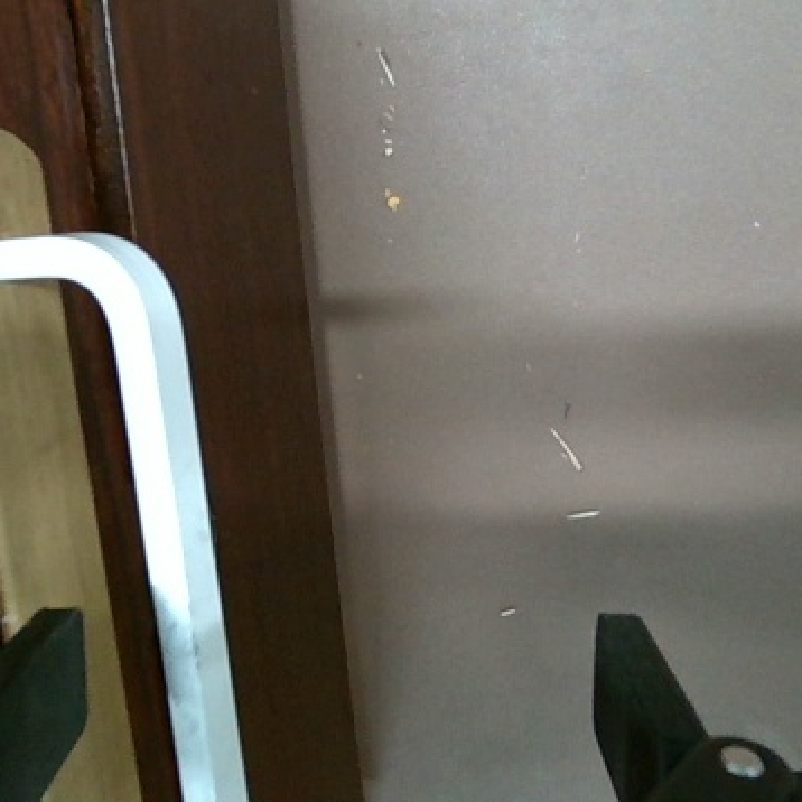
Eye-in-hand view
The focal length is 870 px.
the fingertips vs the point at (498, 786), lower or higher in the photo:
higher
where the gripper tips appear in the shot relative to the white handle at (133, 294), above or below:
below
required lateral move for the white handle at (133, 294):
left
